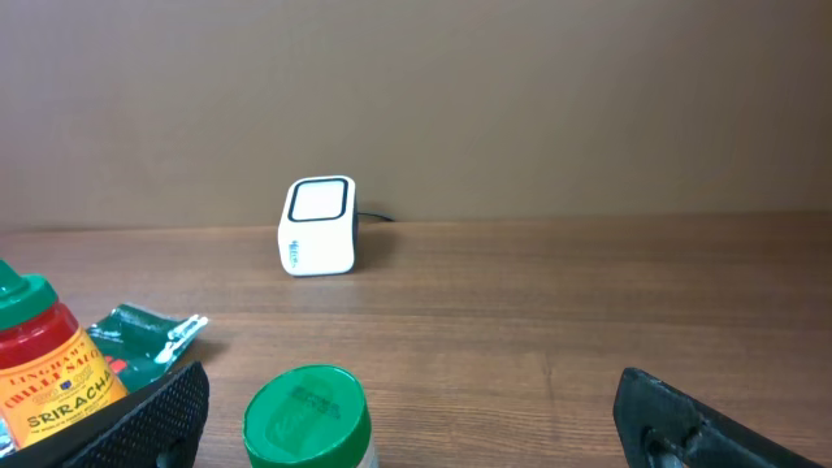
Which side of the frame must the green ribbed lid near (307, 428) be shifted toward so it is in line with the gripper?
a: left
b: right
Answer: b: right
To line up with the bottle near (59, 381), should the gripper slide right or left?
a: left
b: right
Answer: a: left
